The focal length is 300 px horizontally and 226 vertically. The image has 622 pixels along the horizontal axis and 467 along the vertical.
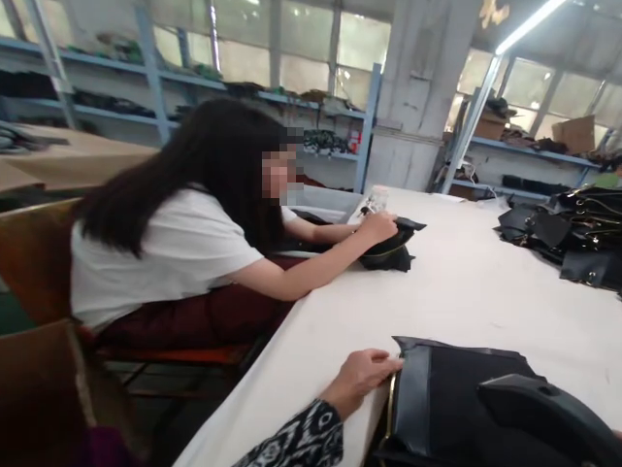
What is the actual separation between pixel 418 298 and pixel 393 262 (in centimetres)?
16.9

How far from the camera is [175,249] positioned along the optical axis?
2.402 feet

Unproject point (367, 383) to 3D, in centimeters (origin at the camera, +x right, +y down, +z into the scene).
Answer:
(5.6, 22.1, 30.9)

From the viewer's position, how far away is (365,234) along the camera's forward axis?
70.3 centimetres

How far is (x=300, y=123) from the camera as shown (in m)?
3.72

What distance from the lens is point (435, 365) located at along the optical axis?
1.208ft

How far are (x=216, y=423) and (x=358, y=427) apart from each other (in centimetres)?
16.8

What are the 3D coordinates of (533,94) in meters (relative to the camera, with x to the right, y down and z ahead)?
(2.473, -2.147, 3.147)

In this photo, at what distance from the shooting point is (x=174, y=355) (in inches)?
37.40

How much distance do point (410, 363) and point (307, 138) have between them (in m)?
3.64

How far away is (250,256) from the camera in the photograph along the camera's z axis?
706mm

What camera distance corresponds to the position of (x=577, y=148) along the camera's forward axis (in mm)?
2625

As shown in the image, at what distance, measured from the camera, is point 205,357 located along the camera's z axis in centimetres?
94.5

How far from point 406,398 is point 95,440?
0.46 meters

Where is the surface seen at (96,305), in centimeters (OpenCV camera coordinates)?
(-45.6, 23.0, 87.1)

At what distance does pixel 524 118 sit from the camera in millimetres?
2910

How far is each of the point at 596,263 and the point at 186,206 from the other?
119.6 centimetres

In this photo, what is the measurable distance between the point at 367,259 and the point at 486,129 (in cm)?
312.0
